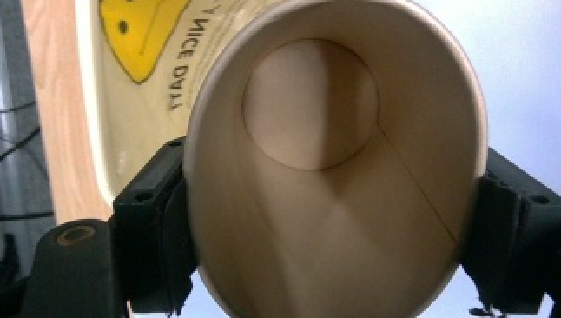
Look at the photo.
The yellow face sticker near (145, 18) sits 25.3 centimetres from the camera.
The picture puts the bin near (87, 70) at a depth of 21.5 centimetres.
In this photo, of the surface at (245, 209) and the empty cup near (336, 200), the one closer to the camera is the surface at (245, 209).
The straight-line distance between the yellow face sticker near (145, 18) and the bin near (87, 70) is 6.2 centimetres.
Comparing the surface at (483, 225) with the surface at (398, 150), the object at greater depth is the surface at (398, 150).
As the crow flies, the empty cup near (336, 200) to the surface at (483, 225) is 5.6 centimetres.
